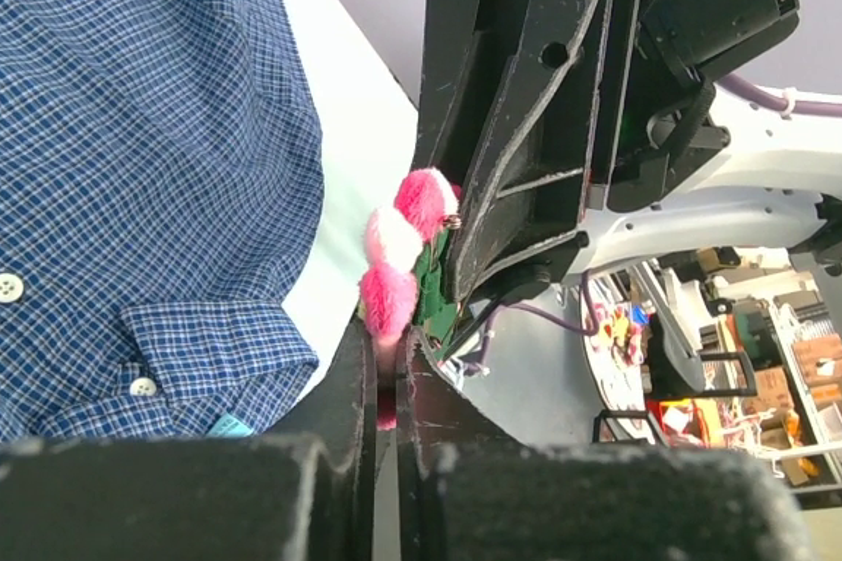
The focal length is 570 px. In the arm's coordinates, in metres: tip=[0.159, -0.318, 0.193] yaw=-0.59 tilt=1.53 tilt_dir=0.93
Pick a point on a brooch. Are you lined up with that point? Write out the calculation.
Brooch: pixel (399, 257)
Going straight down, the gripper lands at: (388, 339)
Gap right in the image ≈ -0.018 m
Gap up in the image ≈ 0.006 m
Image right, in the arm's axes = (cos(yaw), sin(yaw)) = (cos(-0.59), sin(-0.59)) = (0.831, -0.556)
Image up, in the arm's axes = (-sin(yaw), cos(yaw)) = (0.556, 0.831)
Move = gap right × image right + gap up × image up = -0.018 × (0.831, -0.556) + 0.006 × (0.556, 0.831) = (-0.012, 0.015) m
New position = tip + move = (0.159, -0.318) + (-0.012, 0.015) = (0.147, -0.303) m
Distance to move = √((-0.012)² + 0.015²) = 0.019 m
Lined up (within 0.02 m)? 0.019 < 0.02, so yes
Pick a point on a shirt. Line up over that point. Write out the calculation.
Shirt: pixel (98, 164)
Going straight down, the gripper lands at: (388, 339)
Gap right in the image ≈ -0.042 m
Gap up in the image ≈ 0.147 m
Image right, in the arm's axes = (cos(yaw), sin(yaw)) = (cos(-0.59), sin(-0.59)) = (0.831, -0.556)
Image up, in the arm's axes = (-sin(yaw), cos(yaw)) = (0.556, 0.831)
Move = gap right × image right + gap up × image up = -0.042 × (0.831, -0.556) + 0.147 × (0.556, 0.831) = (0.047, 0.146) m
New position = tip + move = (0.159, -0.318) + (0.047, 0.146) = (0.206, -0.172) m
Distance to move = √(0.047² + 0.146²) = 0.153 m
Already lined up (within 0.02 m)? 0.153 ≥ 0.02, so no
